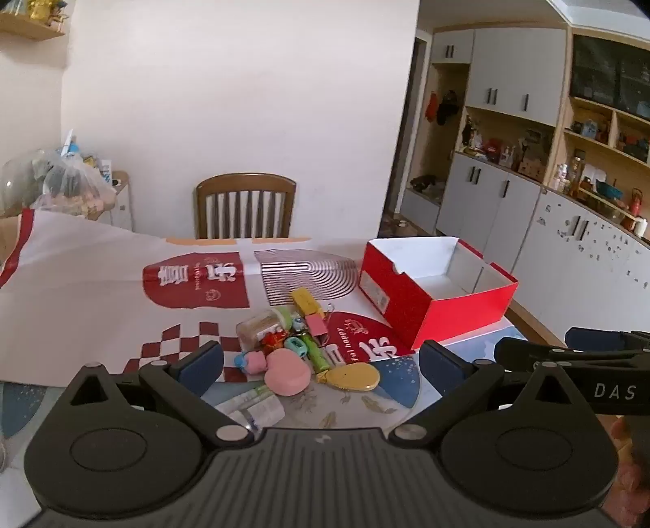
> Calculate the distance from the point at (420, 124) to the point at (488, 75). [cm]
approx 108.1 cm
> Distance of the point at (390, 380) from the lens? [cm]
Its depth is about 43.8 cm.
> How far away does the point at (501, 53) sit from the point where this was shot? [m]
Looks like 1.706 m.
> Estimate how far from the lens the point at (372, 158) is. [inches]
Looks like 57.9 in.
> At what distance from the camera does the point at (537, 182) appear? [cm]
Close to 174.9 cm.
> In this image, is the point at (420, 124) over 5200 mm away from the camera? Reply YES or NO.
NO
